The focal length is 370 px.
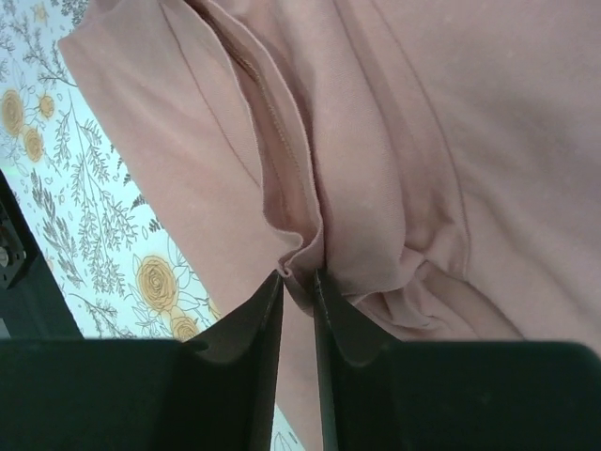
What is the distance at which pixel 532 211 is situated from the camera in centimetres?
13.4

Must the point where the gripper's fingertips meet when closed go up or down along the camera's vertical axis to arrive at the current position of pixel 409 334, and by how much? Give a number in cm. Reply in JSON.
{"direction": "down", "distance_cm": 2.5}

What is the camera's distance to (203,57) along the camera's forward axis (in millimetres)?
190

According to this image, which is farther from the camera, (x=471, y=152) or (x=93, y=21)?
(x=93, y=21)

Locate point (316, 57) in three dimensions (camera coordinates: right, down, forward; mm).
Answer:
(6, -67, 144)

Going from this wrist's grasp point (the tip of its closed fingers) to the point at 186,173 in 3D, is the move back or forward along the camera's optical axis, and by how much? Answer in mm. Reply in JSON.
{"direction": "forward", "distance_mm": 60}

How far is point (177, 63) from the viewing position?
0.200 metres

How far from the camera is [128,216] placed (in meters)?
0.259

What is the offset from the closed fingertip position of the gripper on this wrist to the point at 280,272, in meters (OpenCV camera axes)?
(-0.006, -0.003, -0.010)

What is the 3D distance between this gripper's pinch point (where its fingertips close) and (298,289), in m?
0.006

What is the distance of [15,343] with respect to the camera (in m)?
0.035

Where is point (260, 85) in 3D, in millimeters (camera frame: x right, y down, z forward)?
(-18, -66, 168)

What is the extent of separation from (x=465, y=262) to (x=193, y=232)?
144 millimetres

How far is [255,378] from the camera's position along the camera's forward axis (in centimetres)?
6.2

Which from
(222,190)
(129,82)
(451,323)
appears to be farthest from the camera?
(129,82)

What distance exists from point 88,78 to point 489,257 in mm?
254

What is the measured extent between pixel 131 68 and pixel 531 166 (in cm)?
21.7

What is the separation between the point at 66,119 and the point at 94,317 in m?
0.157

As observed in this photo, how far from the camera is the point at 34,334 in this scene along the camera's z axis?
0.354m

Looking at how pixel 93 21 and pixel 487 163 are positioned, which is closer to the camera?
pixel 487 163

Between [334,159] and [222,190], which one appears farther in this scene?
[222,190]

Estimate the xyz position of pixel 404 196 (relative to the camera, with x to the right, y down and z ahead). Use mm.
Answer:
(44, -14, 157)

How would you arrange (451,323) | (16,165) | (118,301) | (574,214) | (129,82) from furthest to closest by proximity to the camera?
(16,165) → (118,301) → (129,82) → (451,323) → (574,214)

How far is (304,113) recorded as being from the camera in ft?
0.500

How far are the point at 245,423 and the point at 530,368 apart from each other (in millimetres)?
47

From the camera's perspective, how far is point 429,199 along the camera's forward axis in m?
0.153
